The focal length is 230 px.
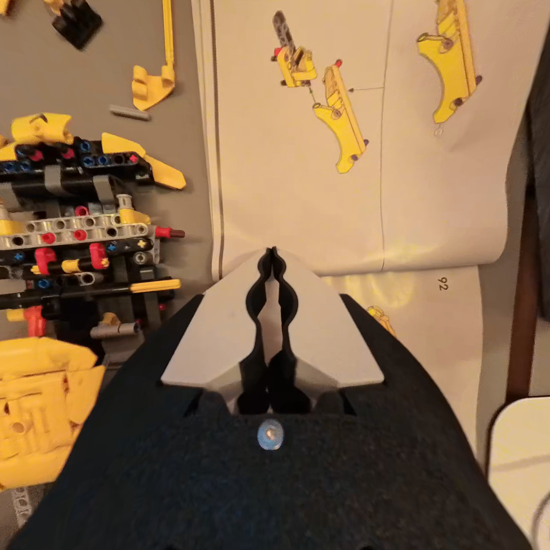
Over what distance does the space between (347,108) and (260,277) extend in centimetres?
13.3

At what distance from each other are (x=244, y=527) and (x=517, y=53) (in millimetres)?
281

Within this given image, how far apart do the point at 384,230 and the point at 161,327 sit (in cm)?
14.0

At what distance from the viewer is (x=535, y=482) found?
0.191m

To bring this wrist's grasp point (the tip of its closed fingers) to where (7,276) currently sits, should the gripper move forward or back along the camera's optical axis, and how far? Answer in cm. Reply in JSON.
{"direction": "back", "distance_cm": 2.1}

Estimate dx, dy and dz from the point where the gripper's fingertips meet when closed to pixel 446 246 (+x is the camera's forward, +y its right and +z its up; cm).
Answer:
(0.0, 11.4, 0.4)

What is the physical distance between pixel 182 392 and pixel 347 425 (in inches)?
1.66

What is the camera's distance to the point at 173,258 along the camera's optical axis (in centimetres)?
15.7

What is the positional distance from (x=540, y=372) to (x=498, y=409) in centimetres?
4.5

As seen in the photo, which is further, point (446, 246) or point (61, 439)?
point (446, 246)

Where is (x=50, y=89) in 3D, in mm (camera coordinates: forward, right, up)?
(144, -139, 115)

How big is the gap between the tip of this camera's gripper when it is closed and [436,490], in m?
0.127

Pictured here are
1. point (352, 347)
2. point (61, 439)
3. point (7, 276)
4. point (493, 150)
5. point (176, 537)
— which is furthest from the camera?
point (493, 150)

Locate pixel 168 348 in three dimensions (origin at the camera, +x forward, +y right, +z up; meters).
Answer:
(0.073, -0.034, -0.023)

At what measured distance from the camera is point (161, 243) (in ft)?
0.511

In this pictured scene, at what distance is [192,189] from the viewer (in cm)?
15.5

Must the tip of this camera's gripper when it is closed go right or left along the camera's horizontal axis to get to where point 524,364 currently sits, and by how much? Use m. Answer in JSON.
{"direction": "right", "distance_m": 0.201}

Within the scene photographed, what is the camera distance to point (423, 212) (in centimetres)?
15.3

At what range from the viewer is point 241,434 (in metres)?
0.049

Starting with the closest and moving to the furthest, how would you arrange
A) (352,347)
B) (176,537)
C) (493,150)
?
(176,537) → (352,347) → (493,150)

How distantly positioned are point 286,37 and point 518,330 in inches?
10.72

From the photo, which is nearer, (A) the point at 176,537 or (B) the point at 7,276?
(A) the point at 176,537

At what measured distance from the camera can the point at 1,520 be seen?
15.9 cm

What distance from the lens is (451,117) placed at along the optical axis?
15.7 centimetres

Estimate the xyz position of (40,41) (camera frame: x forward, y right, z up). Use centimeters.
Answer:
(14.1, -14.4, 14.3)

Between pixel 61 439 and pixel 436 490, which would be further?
pixel 61 439

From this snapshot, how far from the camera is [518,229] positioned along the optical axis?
176mm
